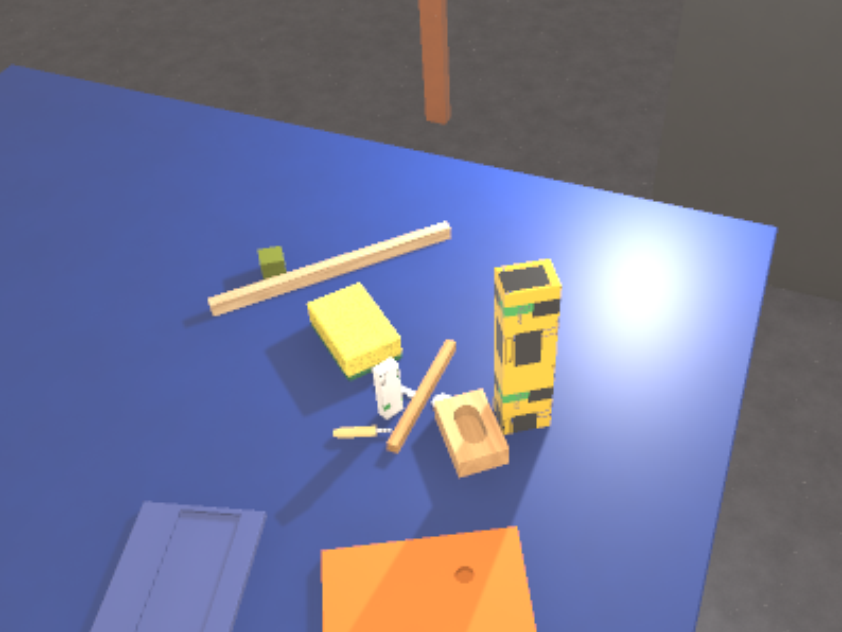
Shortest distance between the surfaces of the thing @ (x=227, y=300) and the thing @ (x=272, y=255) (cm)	1.0 cm
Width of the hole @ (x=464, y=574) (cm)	1.5 cm
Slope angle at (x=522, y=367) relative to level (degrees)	90°
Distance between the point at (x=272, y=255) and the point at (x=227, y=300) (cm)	6.9 cm
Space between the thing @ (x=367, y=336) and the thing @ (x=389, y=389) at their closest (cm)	4.5 cm
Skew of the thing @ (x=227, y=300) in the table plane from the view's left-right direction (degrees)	24°
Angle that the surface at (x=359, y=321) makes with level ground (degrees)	0°
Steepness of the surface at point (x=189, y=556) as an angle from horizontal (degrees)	0°
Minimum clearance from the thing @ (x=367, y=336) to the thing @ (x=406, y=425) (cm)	3.5 cm
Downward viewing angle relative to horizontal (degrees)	46°
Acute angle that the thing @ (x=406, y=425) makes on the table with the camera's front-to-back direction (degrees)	27°
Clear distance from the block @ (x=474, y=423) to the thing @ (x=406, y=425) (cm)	1.4 cm
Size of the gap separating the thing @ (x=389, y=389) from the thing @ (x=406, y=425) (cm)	0.7 cm
